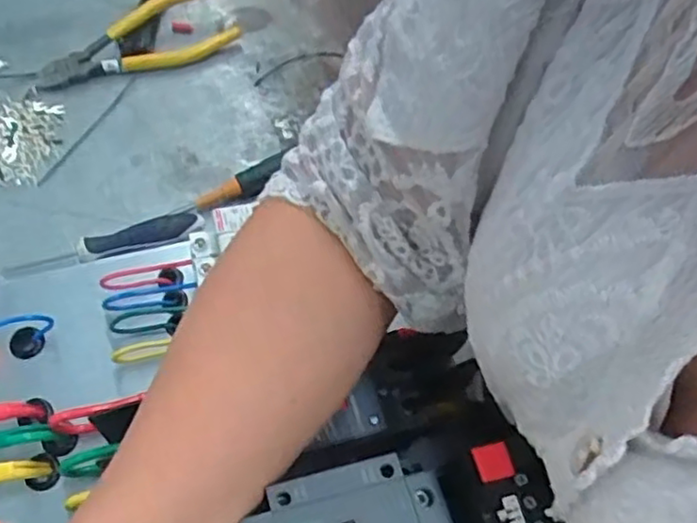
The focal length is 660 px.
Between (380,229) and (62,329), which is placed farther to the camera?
(62,329)

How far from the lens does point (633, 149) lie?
19.1 centimetres

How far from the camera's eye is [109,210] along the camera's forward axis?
1.606 ft

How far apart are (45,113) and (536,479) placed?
459 mm

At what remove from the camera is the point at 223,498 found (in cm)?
26.7

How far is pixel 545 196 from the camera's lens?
213 mm

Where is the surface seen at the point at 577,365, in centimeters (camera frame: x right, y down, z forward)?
(7.3, 3.4, 21.7)

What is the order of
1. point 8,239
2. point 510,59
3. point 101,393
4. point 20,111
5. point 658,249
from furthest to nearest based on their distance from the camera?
point 20,111 > point 8,239 > point 101,393 > point 510,59 > point 658,249

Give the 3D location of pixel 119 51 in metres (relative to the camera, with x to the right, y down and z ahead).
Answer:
(-0.194, -0.175, 0.562)

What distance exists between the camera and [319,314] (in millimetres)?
289

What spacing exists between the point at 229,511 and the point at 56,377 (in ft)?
0.654

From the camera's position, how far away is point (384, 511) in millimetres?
279

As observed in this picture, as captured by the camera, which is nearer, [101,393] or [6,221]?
[101,393]

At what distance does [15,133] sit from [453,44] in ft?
1.361

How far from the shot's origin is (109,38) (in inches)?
21.96

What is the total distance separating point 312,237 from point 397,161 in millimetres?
56

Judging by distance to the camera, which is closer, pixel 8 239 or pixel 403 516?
pixel 403 516

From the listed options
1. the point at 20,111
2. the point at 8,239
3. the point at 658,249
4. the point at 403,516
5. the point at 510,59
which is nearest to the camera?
the point at 658,249

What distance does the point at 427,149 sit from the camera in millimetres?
246

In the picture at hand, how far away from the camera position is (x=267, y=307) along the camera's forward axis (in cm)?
28.1

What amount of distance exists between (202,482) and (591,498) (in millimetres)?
148

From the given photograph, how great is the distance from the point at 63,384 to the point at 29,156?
0.201m

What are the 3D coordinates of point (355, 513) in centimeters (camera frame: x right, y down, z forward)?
(0.3, 10.9, 27.8)
